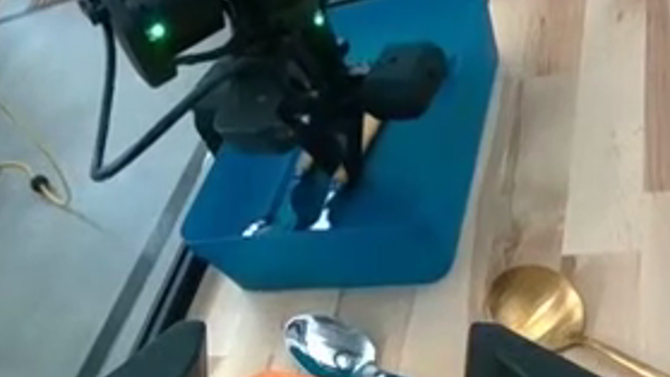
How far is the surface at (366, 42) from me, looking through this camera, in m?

0.674 m from the camera.

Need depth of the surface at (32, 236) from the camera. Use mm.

I'd say 2523 mm.

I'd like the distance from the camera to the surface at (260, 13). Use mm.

Depth: 488 mm.

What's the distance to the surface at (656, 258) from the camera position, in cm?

Depth: 44.6 cm.

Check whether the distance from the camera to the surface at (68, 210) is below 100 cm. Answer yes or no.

No.

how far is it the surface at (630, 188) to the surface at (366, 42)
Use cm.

It's about 27.2 cm.

